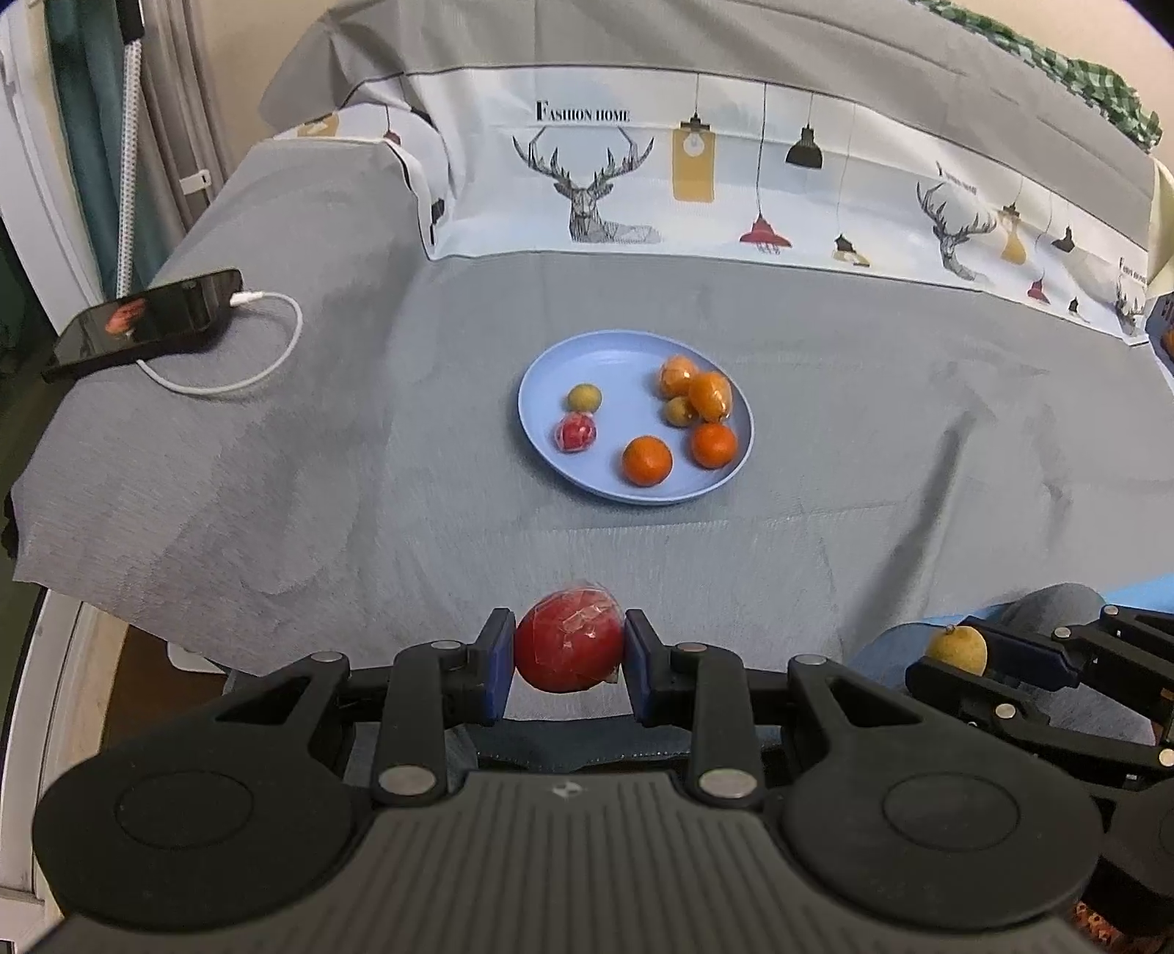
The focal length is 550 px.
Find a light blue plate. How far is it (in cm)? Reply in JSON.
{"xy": [621, 362], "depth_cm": 51.3}
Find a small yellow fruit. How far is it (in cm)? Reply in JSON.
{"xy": [960, 647], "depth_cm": 15.9}
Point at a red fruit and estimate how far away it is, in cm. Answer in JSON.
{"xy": [569, 643], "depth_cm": 13.1}
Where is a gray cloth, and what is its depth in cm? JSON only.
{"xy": [952, 452], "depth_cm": 46.9}
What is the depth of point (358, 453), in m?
0.393
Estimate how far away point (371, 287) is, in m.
0.436
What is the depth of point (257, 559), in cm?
27.0
